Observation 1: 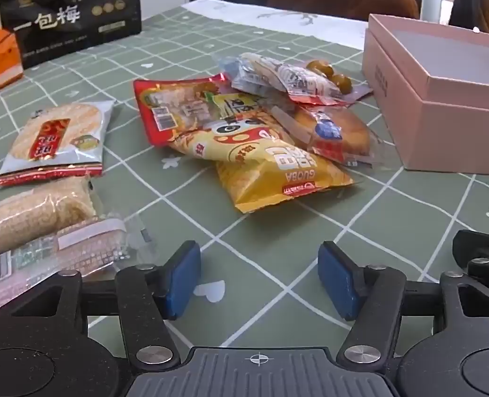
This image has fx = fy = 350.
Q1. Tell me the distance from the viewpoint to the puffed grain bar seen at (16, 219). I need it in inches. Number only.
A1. 6.6

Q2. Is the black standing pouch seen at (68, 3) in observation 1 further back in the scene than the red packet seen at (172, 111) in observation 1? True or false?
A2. true

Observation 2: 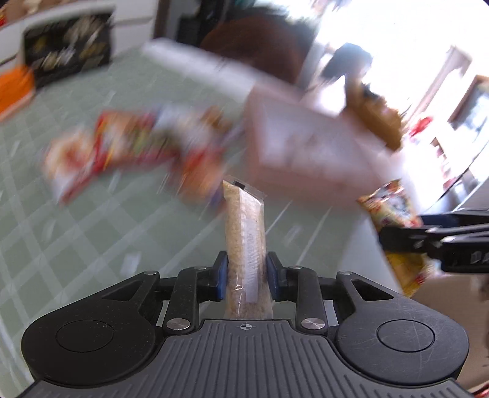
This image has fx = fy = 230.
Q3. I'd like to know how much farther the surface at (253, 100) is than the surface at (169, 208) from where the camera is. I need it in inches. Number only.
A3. 3.7

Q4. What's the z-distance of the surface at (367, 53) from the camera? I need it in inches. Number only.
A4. 57.0

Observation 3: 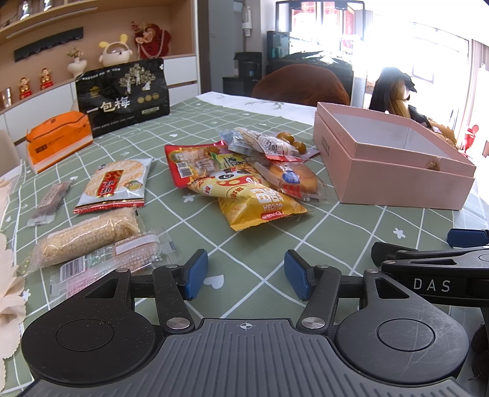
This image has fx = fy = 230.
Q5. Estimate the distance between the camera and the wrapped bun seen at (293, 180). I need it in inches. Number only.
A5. 8.3

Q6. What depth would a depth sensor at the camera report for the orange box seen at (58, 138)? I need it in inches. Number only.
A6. 13.0

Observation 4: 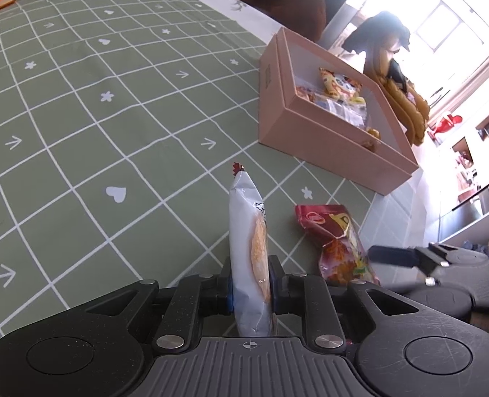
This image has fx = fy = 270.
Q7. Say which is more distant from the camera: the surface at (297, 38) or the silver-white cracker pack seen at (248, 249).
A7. surface at (297, 38)

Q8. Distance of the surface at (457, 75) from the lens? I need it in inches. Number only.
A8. 119.7

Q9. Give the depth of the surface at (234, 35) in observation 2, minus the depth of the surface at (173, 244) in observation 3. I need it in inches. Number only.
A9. 28.4

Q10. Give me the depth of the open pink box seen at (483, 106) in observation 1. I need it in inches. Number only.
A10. 7.2

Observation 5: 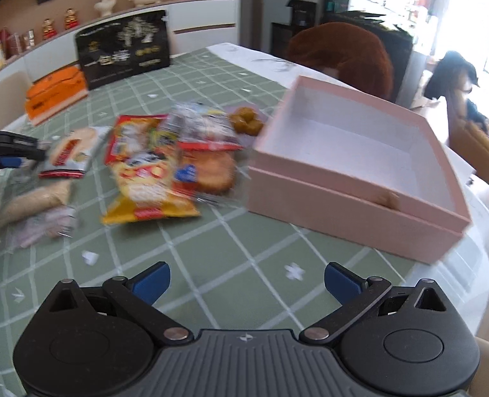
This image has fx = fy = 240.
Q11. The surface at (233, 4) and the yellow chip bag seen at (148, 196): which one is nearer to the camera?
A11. yellow chip bag seen at (148, 196)

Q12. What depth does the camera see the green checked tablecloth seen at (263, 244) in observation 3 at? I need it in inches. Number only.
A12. 7.1

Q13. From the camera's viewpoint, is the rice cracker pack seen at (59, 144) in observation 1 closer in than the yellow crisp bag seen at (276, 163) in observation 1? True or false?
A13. false

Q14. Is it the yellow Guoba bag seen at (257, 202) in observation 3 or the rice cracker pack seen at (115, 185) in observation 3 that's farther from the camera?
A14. rice cracker pack

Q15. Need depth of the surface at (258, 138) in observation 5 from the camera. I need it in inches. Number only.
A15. 11.5

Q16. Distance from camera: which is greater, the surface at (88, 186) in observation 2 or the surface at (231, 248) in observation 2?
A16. surface at (88, 186) in observation 2

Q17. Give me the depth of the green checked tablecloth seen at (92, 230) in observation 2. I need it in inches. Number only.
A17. 7.5

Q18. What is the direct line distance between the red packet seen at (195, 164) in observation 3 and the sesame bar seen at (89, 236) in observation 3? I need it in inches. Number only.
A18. 5.7

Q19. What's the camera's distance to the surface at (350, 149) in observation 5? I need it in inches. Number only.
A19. 11.1

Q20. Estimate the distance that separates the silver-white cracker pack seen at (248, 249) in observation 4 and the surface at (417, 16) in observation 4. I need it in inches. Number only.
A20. 196.2

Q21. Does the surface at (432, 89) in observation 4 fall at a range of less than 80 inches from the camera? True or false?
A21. false

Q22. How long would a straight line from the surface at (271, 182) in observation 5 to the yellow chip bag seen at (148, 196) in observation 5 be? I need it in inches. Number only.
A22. 4.0

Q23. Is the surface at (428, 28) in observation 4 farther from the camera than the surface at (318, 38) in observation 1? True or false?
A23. true

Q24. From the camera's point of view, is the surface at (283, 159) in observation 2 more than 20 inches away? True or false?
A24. false

